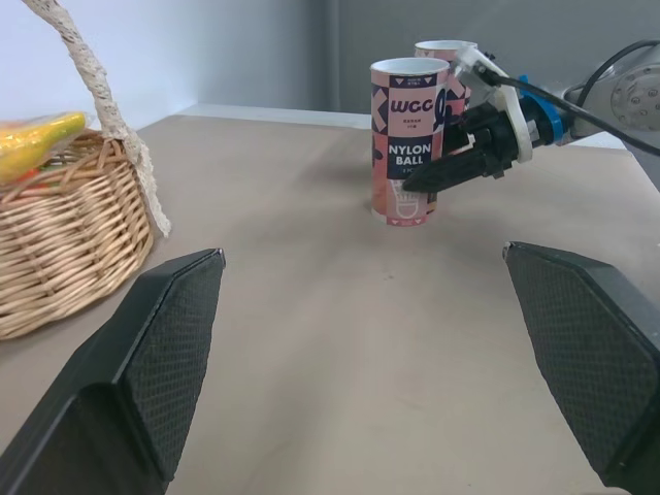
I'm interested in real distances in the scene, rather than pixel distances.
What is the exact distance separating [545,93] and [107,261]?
0.379 meters

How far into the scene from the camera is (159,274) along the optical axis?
0.076 metres

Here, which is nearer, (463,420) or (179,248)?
(463,420)

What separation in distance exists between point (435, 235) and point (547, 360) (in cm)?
33.1

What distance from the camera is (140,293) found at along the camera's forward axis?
0.234 ft

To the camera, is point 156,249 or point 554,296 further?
point 156,249

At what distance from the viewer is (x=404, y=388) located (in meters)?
0.248

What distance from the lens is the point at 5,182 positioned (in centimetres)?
27.2

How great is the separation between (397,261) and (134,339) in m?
0.321

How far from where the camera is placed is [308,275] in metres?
0.352

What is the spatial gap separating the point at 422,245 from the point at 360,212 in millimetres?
91

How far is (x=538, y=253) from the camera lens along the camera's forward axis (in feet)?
0.289

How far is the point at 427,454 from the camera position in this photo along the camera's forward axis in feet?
0.688

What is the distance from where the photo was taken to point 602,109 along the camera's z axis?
32.3cm

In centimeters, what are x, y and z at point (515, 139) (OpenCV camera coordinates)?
(16.0, -9.4, 34.8)

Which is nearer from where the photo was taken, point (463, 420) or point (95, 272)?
point (463, 420)

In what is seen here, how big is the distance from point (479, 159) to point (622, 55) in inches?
5.35

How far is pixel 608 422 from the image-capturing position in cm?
6.5

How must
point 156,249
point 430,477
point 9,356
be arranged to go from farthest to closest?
1. point 156,249
2. point 9,356
3. point 430,477

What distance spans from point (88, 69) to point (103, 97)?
0.021 metres

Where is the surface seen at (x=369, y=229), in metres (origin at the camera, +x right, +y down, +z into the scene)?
(0.040, -0.020, 0.424)

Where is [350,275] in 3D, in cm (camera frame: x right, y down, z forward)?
(1.7, 2.4, 35.0)

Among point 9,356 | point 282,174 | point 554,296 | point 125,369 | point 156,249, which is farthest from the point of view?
point 282,174
